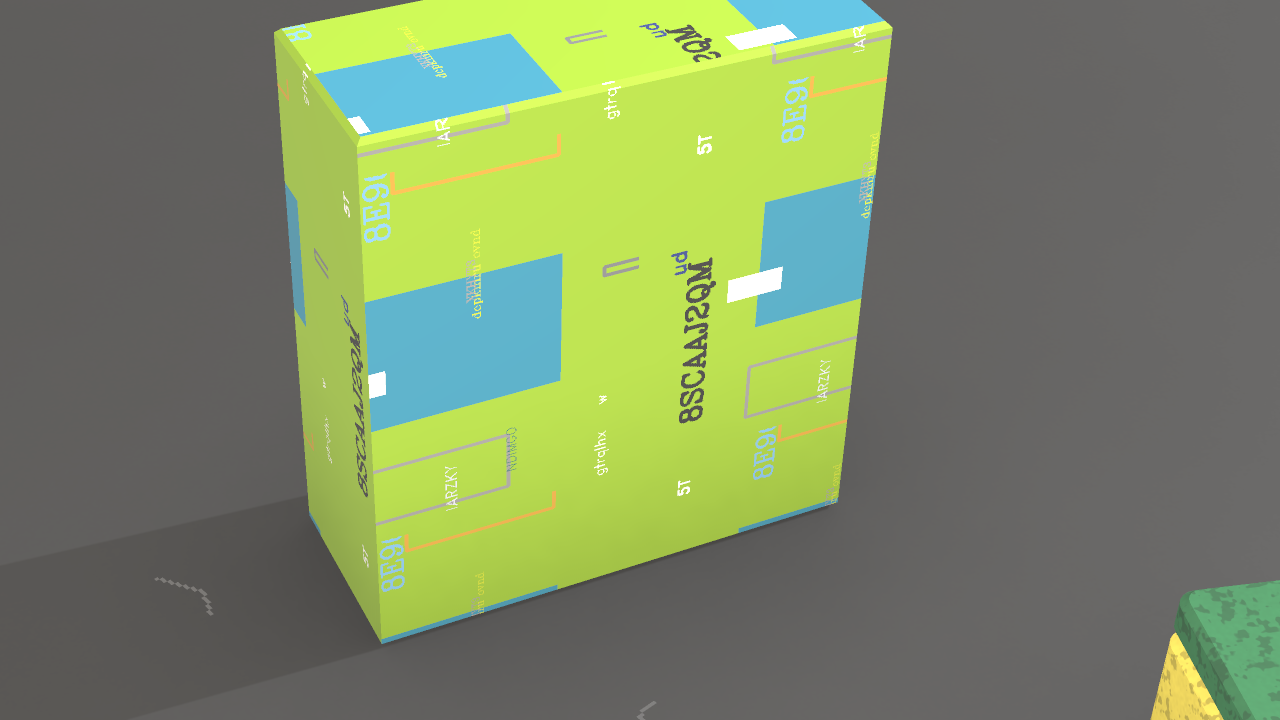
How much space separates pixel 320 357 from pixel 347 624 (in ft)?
0.135

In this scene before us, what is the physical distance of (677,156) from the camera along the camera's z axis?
295mm

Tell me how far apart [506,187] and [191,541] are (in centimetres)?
8.9

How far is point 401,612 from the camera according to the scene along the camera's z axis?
1.051 feet

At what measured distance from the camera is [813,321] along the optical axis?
0.325 metres

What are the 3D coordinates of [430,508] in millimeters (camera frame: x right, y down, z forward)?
(-29, 21, 311)

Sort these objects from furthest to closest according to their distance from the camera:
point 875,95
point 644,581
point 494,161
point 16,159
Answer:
1. point 16,159
2. point 644,581
3. point 875,95
4. point 494,161

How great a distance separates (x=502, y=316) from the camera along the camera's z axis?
0.975 ft

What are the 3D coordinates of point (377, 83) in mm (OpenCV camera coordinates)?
(-33, -35, 282)

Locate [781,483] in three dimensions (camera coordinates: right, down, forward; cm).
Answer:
(2.2, 1.9, 34.2)

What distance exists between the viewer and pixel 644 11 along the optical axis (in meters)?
0.299

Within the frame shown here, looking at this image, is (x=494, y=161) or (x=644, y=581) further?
(x=644, y=581)

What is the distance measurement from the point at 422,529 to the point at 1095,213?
166mm

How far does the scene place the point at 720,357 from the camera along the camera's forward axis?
320mm

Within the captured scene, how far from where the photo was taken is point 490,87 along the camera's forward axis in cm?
28.2

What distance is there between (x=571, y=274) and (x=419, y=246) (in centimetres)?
2.4

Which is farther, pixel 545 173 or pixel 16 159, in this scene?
pixel 16 159

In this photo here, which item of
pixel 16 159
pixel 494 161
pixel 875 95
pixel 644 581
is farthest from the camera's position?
pixel 16 159

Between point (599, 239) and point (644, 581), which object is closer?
point (599, 239)

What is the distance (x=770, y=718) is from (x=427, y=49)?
0.343 feet

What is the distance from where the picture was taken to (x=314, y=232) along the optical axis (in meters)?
0.299

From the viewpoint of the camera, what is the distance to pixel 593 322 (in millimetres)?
305
